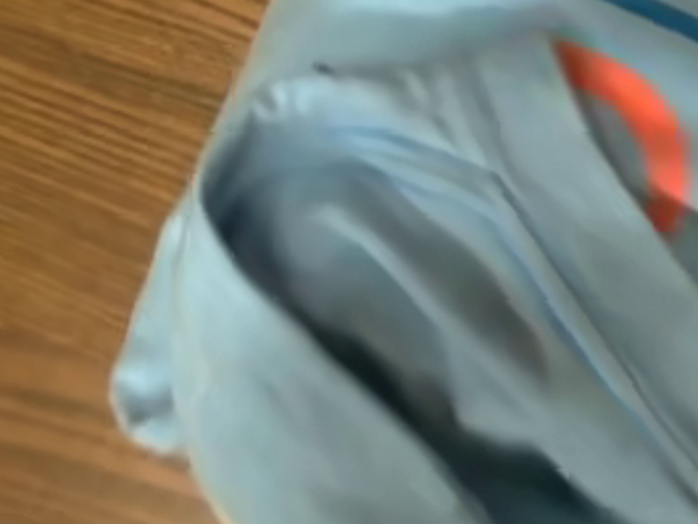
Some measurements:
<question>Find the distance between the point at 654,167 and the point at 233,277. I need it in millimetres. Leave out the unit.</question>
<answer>81</answer>
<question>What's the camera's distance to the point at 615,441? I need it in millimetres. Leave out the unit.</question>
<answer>157</answer>
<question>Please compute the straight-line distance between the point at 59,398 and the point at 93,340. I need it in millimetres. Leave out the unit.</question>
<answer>25</answer>
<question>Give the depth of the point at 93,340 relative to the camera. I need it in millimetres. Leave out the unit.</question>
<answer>256</answer>
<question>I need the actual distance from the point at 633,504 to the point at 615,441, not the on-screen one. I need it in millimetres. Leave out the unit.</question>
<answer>13</answer>
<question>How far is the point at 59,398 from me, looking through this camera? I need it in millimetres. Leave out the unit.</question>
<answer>266</answer>
